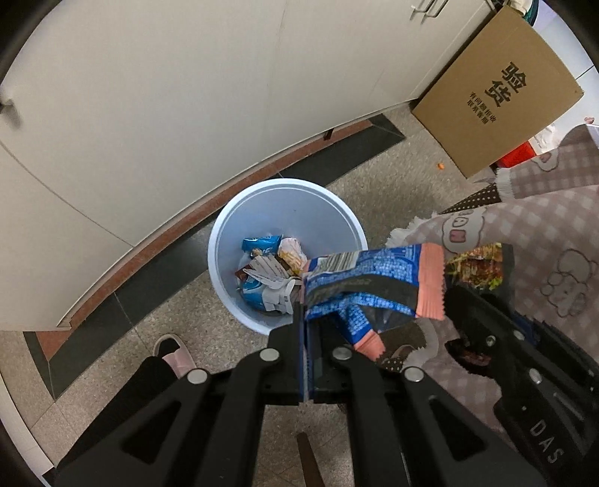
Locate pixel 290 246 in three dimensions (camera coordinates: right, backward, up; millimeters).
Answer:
(-26, -560, 9)

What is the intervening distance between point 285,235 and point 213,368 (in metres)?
0.386

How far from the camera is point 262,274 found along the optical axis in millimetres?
488

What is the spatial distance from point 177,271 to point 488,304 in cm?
61.1

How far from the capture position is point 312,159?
2.280 feet

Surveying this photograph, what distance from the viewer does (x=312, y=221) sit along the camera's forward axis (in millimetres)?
462

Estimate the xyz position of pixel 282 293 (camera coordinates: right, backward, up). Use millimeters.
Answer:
(-38, -448, -84)

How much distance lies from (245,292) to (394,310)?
437mm

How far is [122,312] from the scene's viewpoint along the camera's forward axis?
0.467 meters

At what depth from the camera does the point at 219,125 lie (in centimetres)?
34.0

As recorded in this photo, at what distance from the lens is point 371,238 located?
672 millimetres

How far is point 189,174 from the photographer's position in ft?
1.312

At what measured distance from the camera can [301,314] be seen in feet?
0.344

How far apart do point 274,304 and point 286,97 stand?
0.421 m

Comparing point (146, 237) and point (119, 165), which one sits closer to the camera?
point (119, 165)

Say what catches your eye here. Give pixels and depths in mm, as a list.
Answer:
- pale blue trash bin (221, 239): 345 mm
- white cabinet (149, 93): 186 mm

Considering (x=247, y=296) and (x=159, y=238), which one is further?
(x=159, y=238)

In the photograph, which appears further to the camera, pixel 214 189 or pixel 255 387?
pixel 214 189
